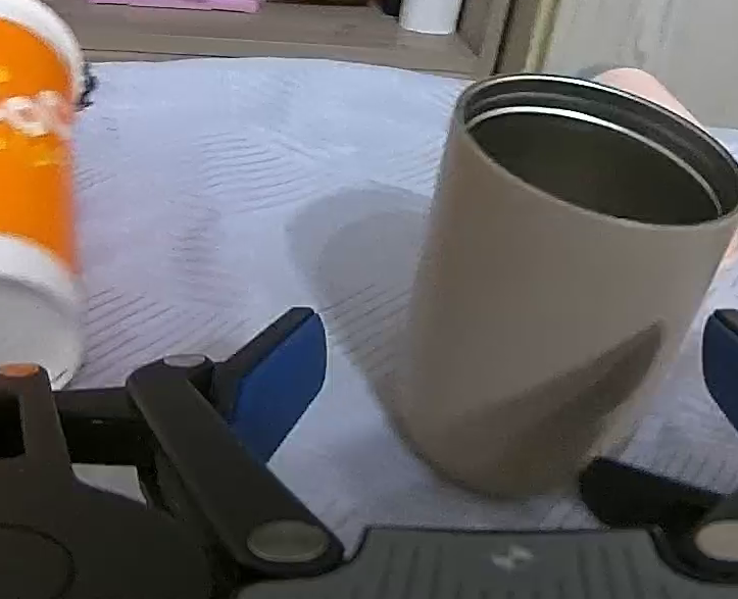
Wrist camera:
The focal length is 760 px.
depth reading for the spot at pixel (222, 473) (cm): 8.0
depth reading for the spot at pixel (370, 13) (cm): 75.9
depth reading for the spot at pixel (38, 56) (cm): 24.6
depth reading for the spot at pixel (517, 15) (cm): 67.2
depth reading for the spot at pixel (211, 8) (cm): 70.1
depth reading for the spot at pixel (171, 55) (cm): 62.7
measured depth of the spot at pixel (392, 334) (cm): 26.7
